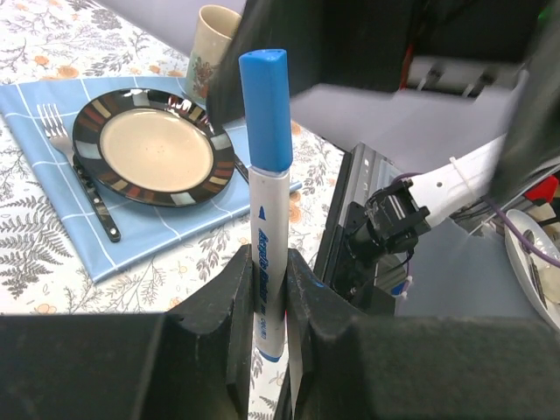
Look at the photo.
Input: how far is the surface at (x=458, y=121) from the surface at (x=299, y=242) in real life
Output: About 0.421 m.
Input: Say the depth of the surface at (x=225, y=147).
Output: It's 0.545 m away.
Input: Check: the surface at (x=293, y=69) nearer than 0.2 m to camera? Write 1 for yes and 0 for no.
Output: 1
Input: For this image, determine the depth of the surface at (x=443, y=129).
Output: Approximately 0.696 m.
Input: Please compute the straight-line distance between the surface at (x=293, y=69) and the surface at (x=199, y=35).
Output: About 0.456 m apart.
